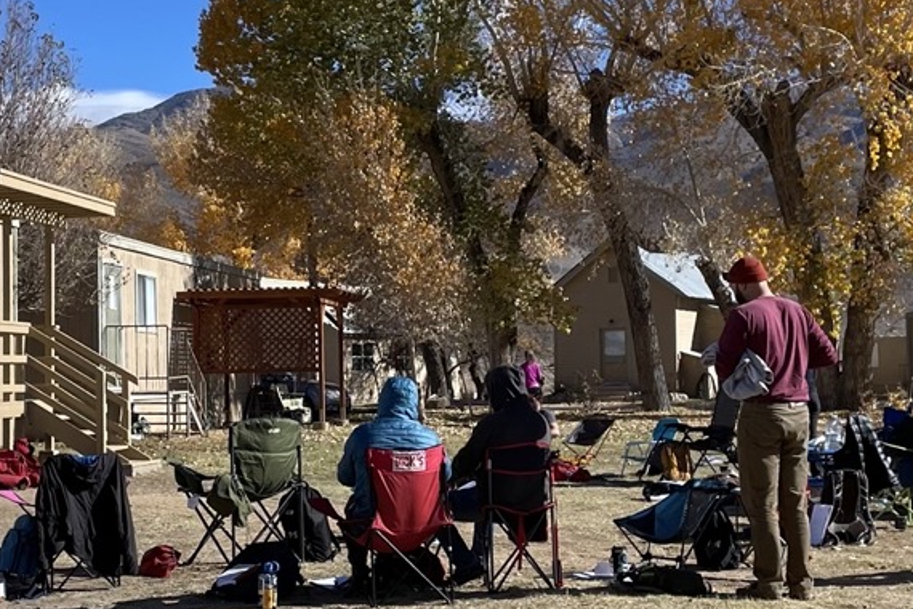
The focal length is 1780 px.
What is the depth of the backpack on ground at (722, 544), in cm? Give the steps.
Endpoints: (718, 509), (718, 572)
Physical size ≈ 31.3 cm
Size in the image = 572 - 509 = 63 px
Distance from the camera = focal length · physical size / size in the image = 1780 · 31.3 / 63 = 884.3 cm
